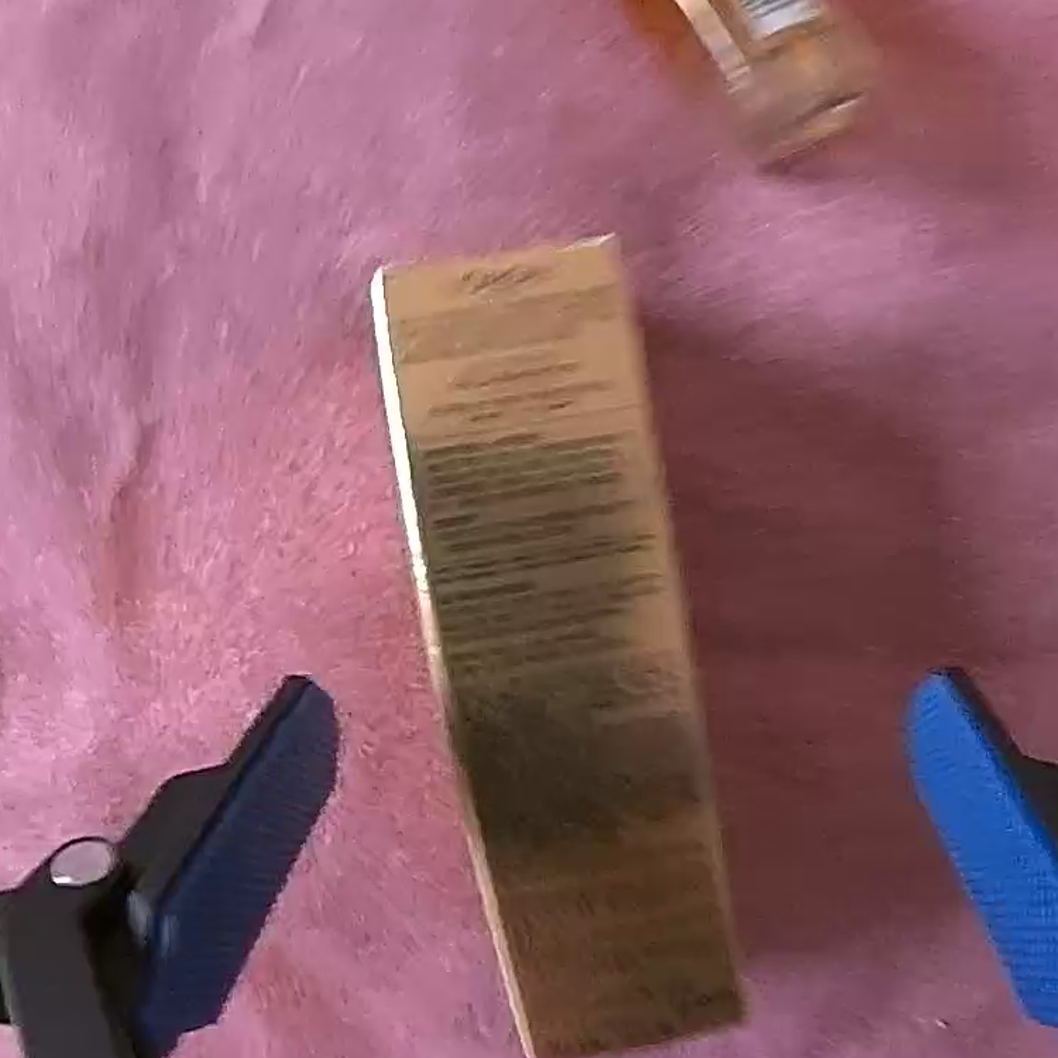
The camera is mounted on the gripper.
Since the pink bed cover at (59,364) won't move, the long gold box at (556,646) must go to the left in the image to meet it.
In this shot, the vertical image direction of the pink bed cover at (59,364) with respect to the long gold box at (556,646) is up.
